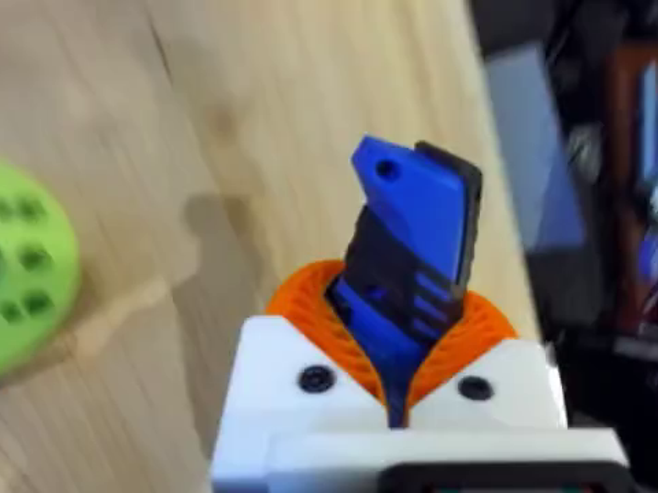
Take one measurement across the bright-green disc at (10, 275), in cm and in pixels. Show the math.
True span ≈ 7.6 cm
Opposite edges: (10, 167), (10, 367)
Span in pixels = 367 − 167 = 200 px
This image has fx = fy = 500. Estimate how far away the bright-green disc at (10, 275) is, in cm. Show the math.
Depth = focal length × true span / span in pixels = 500 × 7.6 / 200 = 19.0 cm
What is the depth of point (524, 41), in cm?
145.1
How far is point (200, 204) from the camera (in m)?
0.264
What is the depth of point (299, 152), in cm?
31.5
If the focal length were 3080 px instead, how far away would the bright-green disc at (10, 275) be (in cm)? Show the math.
Depth = focal length × true span / span in pixels = 3080 × 7.6 / 200 = 117.0 cm
